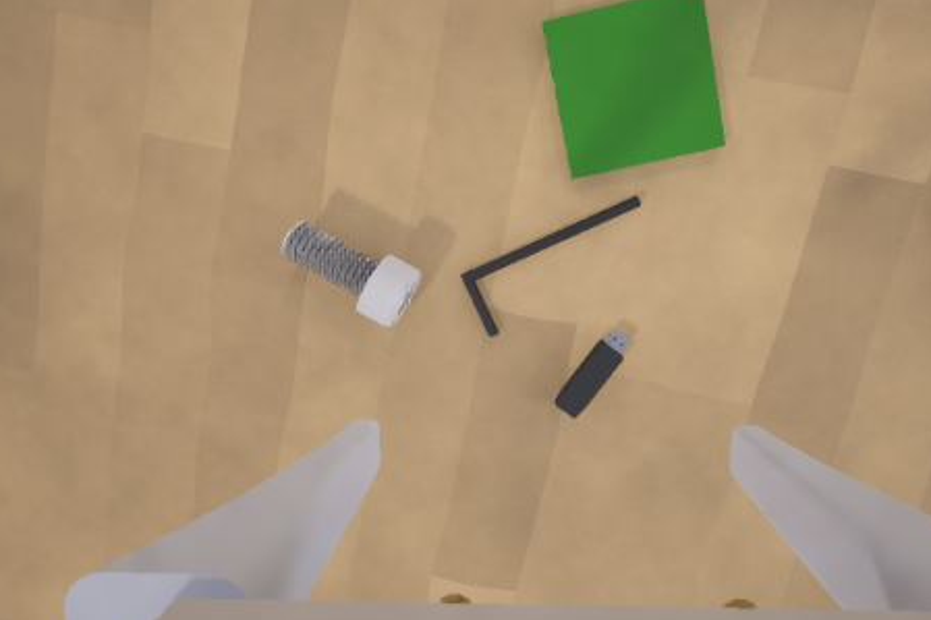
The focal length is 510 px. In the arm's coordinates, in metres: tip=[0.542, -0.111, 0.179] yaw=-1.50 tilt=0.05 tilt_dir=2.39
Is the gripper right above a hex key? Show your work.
Hex key: at (533, 249)
Going straight down, the gripper lands at: (547, 354)
Offset right in the picture ~ -0.006 m
Offset up in the picture ~ 0.043 m
Picture right, in the arm's axes = (cos(yaw), sin(yaw)) = (cos(-1.50), sin(-1.50)) = (0.071, -0.997)
Picture up, in the arm's axes = (-sin(yaw), cos(yaw)) = (0.997, 0.071)
Move = offset right * picture right + offset up * picture up = -0.006 * (0.071, -0.997) + 0.043 * (0.997, 0.071) = (0.042, 0.009) m
Goal = tip + move = (0.542, -0.111) + (0.042, 0.009) = (0.584, -0.102) m
Length of the move = sqrt(0.042**2 + 0.009**2) = 0.043 m
Lined up (within 0.02 m)? 0.043 >= 0.02, so no
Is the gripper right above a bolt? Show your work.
Bolt: at (355, 272)
Going straight down, the gripper lands at: (547, 354)
Offset right in the picture ~ -0.071 m
Offset up in the picture ~ 0.034 m
Picture right, in the arm's axes = (cos(yaw), sin(yaw)) = (cos(-1.50), sin(-1.50)) = (0.071, -0.997)
Picture up, in the arm's axes = (-sin(yaw), cos(yaw)) = (0.997, 0.071)
Move = offset right * picture right + offset up * picture up = -0.071 * (0.071, -0.997) + 0.034 * (0.997, 0.071) = (0.029, 0.073) m
Goal = tip + move = (0.542, -0.111) + (0.029, 0.073) = (0.571, -0.038) m
Length of the move = sqrt(0.029**2 + 0.073**2) = 0.079 m
Lined up (within 0.02 m)? 0.079 >= 0.02, so no
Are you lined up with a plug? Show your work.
Plug: at (591, 374)
Going straight down, the gripper lands at: (547, 354)
Offset right in the picture ~ 0.018 m
Offset up in the picture ~ -0.006 m
Picture right, in the arm's axes = (cos(yaw), sin(yaw)) = (cos(-1.50), sin(-1.50)) = (0.071, -0.997)
Picture up, in the arm's axes = (-sin(yaw), cos(yaw)) = (0.997, 0.071)
Move = offset right * picture right + offset up * picture up = 0.018 * (0.071, -0.997) + (-0.006) * (0.997, 0.071) = (-0.005, -0.018) m
Goal = tip + move = (0.542, -0.111) + (-0.005, -0.018) = (0.537, -0.129) m
Length of the move = sqrt((-0.005)**2 + (-0.018)**2) = 0.019 m
Lined up (within 0.02 m)? 0.019 < 0.02, so yes
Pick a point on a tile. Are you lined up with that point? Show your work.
Tile: at (635, 81)
Going straight down, the gripper lands at: (547, 354)
Offset right in the picture ~ 0.031 m
Offset up in the picture ~ 0.105 m
Picture right, in the arm's axes = (cos(yaw), sin(yaw)) = (cos(-1.50), sin(-1.50)) = (0.071, -0.997)
Picture up, in the arm's axes = (-sin(yaw), cos(yaw)) = (0.997, 0.071)
Move = offset right * picture right + offset up * picture up = 0.031 * (0.071, -0.997) + 0.105 * (0.997, 0.071) = (0.107, -0.023) m
Goal = tip + move = (0.542, -0.111) + (0.107, -0.023) = (0.649, -0.134) m
Length of the move = sqrt(0.107**2 + (-0.023)**2) = 0.109 m
Lined up (within 0.02 m)? 0.109 >= 0.02, so no
